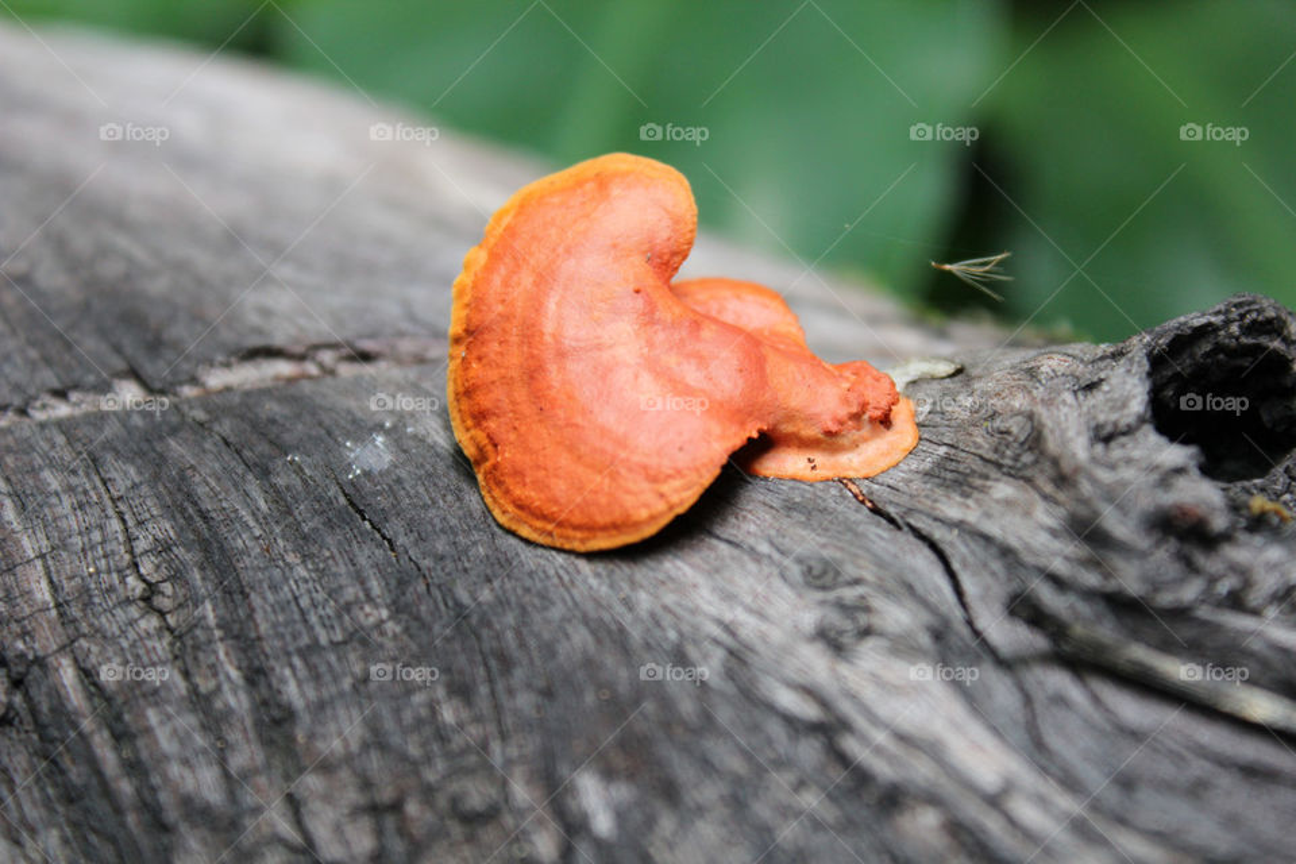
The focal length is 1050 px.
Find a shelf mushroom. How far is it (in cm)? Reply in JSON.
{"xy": [635, 365], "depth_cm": 11.3}
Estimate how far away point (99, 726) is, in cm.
10.0
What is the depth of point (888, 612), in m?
0.10
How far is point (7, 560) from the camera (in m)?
0.11
